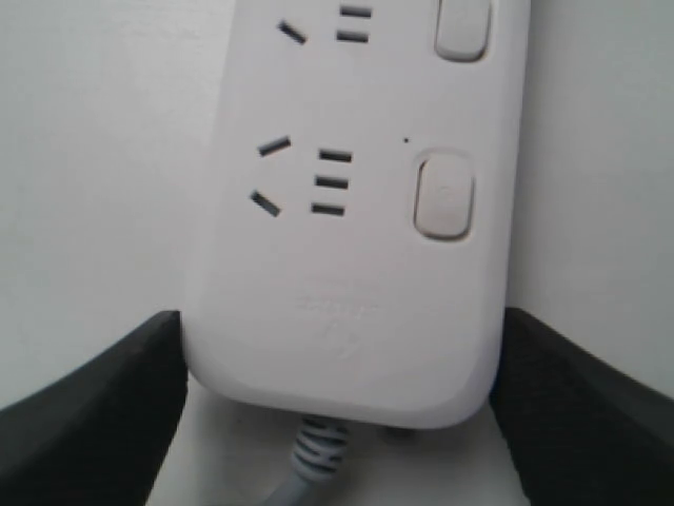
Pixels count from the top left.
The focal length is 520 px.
**Gripper vs the strip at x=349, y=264 in the camera picture: move up or move down to point straight at it?**
To point right at the strip, the image-frame shift for the gripper is up.

